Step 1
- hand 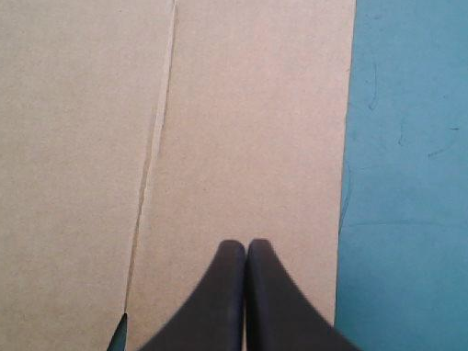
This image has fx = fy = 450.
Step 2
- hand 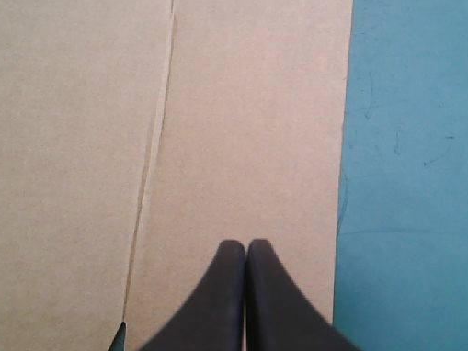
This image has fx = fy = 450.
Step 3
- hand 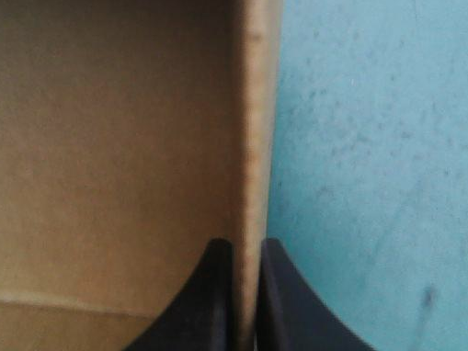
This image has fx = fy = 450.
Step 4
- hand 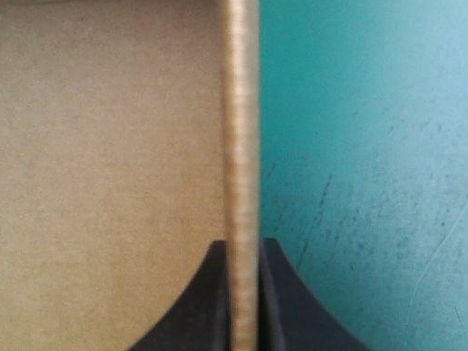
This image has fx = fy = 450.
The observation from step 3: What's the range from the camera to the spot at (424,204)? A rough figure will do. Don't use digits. Twenty-two centimetres
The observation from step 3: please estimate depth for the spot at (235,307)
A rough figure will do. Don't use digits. Ten centimetres
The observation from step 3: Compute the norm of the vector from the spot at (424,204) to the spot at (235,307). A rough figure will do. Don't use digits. Sixteen centimetres
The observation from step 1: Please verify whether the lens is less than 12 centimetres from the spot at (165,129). No
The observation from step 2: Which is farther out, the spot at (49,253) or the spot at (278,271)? The spot at (49,253)
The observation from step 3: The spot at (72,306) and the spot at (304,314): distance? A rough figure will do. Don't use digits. Fifteen centimetres
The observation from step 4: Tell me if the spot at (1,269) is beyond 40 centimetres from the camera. No
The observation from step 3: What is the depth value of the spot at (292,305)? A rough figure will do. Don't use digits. Nine centimetres
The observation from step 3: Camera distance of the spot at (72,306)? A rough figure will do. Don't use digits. Twenty-one centimetres
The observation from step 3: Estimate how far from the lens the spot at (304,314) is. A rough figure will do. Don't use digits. Eight centimetres
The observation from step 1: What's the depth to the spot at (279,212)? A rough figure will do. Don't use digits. Twenty-three centimetres
